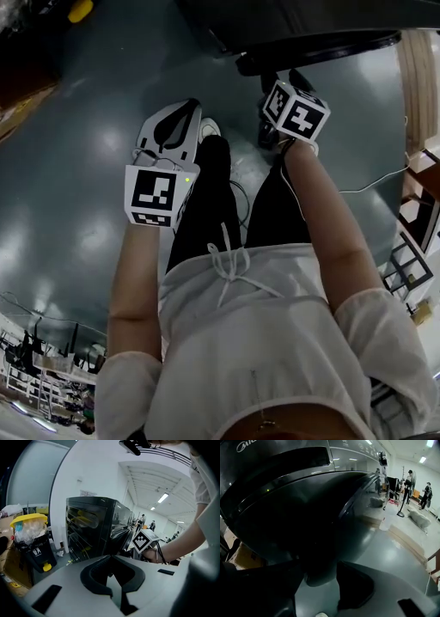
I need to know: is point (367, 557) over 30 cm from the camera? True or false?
true
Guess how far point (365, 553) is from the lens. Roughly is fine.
67 cm
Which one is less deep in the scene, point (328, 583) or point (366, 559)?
point (328, 583)
